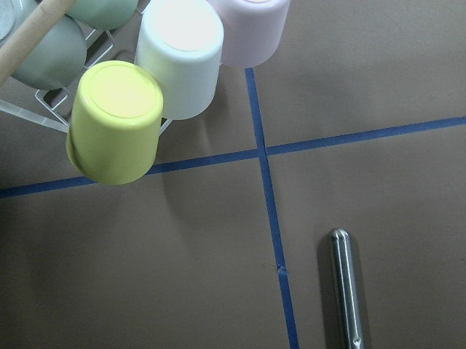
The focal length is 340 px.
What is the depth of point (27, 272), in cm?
37.1
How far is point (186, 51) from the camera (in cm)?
23.1
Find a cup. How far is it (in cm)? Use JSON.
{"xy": [112, 138], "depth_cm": 23.3}
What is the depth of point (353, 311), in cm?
36.1
